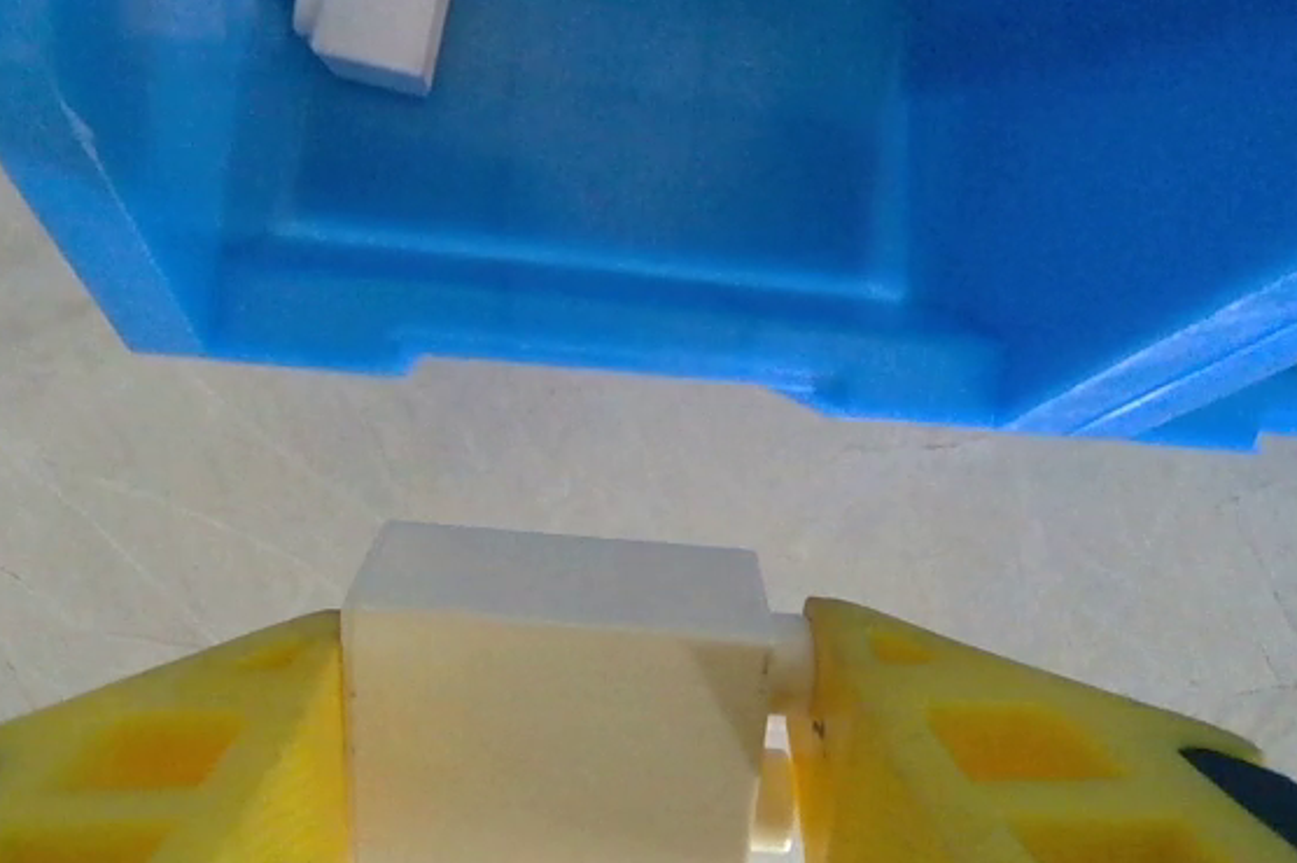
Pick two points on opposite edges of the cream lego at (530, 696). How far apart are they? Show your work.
Actual span ≈ 4.2 cm
Endpoints: (346, 696), (803, 696)
Span in pixels = 803 - 346 = 457 px
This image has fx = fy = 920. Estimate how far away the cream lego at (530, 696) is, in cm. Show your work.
Distance = focal length * actual span / span in pixels = 920 * 4.2 / 457 = 8.5 cm
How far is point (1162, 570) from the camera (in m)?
0.226
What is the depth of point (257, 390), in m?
0.194
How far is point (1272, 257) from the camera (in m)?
0.104
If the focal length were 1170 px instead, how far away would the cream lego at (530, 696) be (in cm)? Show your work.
Distance = focal length * actual span / span in pixels = 1170 * 4.2 / 457 = 10.8 cm
